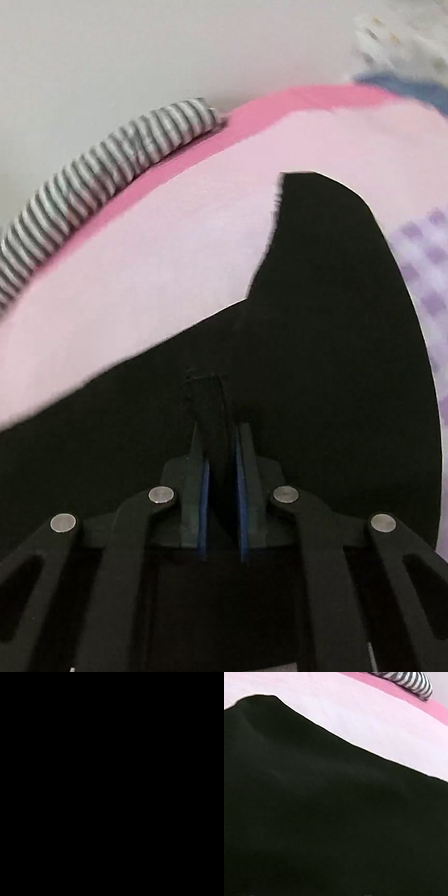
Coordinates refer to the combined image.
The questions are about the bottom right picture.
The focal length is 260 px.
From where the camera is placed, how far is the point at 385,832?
20.7 cm

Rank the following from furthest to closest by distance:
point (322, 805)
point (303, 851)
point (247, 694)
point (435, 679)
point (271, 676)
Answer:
point (435, 679), point (271, 676), point (247, 694), point (322, 805), point (303, 851)

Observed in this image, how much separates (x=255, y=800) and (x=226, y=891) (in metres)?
0.060

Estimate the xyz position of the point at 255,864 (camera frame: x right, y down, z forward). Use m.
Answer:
(-0.045, 0.045, 0.136)

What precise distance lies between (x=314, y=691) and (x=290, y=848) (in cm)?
24.2

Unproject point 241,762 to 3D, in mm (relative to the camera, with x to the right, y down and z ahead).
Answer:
(-62, -16, 167)

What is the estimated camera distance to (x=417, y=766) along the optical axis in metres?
0.349

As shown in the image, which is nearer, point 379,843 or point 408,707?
point 379,843

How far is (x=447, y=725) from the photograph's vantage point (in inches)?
23.76

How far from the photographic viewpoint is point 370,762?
25.3 centimetres

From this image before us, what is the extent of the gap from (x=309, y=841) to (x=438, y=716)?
1.812 feet

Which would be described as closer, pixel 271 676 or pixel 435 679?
pixel 271 676

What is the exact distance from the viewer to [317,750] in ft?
0.707

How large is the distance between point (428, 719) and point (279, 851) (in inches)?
19.20

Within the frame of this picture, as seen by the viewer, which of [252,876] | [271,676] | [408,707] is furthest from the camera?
[408,707]

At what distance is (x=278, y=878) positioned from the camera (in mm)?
139

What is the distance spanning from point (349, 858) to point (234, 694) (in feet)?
0.650

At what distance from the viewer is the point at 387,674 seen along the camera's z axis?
0.529 metres

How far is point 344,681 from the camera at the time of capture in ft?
1.362

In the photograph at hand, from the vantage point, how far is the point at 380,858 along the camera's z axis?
188 millimetres

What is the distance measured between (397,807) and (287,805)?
0.110m

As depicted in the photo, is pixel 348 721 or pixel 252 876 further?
pixel 348 721

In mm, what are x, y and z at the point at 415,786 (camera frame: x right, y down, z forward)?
(87, 0, 276)
